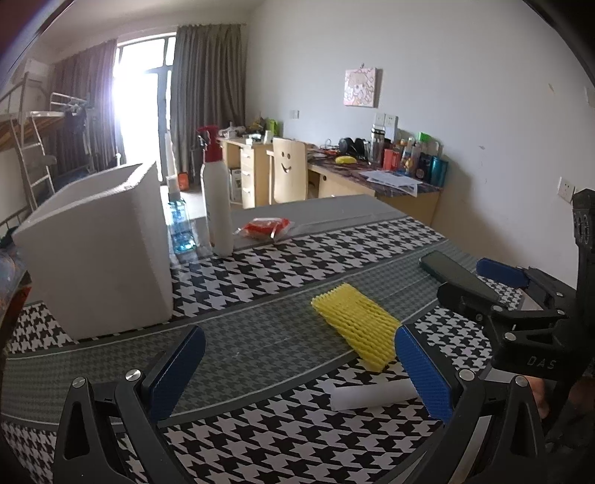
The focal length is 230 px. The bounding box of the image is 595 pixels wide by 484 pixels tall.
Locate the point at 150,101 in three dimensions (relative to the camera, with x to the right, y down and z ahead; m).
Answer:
(-2.269, -2.400, 2.289)

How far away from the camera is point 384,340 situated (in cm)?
21.7

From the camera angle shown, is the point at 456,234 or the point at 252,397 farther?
the point at 456,234

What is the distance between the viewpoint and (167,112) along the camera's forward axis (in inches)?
100.24

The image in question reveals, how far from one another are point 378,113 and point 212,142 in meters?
1.34

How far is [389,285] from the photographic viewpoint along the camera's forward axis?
1.031 ft

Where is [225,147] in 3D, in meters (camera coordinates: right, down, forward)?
(-0.849, -1.277, 2.317)

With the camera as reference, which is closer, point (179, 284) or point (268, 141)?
point (179, 284)

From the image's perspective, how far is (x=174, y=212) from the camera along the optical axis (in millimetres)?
312

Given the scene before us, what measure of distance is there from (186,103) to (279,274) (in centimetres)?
360.8

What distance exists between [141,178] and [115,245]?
0.07 metres

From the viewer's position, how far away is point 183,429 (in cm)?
13.6

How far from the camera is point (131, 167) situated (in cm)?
24.3

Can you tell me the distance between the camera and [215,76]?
8.190 feet

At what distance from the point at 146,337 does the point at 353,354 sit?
0.755 feet

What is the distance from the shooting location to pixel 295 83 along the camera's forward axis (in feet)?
5.82

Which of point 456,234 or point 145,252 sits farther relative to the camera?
point 456,234
